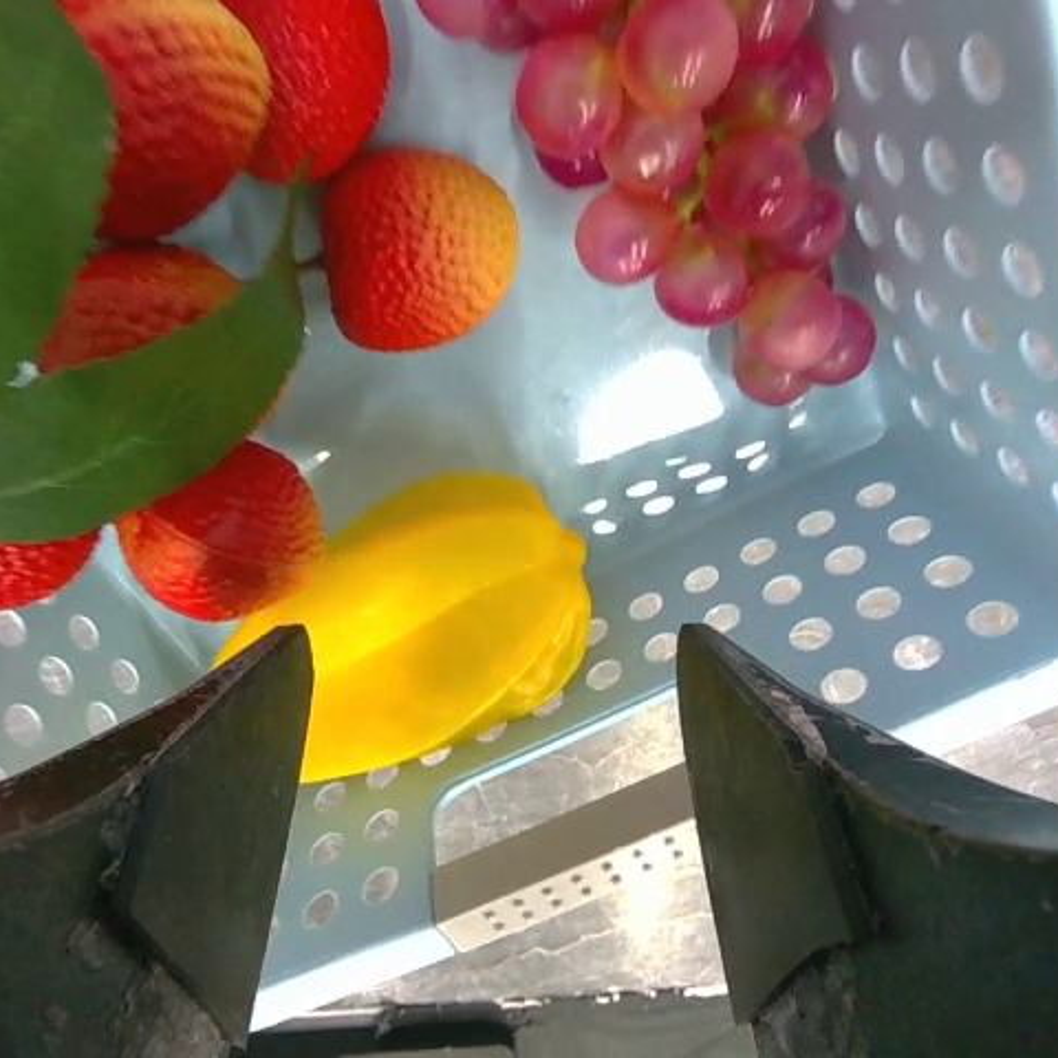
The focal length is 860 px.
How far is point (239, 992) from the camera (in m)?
0.106
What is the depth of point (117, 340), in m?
0.129
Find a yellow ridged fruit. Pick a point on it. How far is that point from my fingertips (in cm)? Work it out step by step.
Where the fingertips would meet: at (489, 639), depth ≈ 14.9 cm
Yellow ridged fruit: at (441, 611), depth ≈ 18.1 cm
Ahead = object depth - fingertip depth = 18.1 - 14.9 = 3.2 cm
Right of the fingertips ≈ -1.0 cm
Down from the fingertips ≈ -0.2 cm
Total distance = sqrt(ahead^2 + right^2 + down^2) = sqrt(3.2^2 + (-1.0)^2 + (-0.2)^2) = 3.4 cm
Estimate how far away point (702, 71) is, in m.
0.140
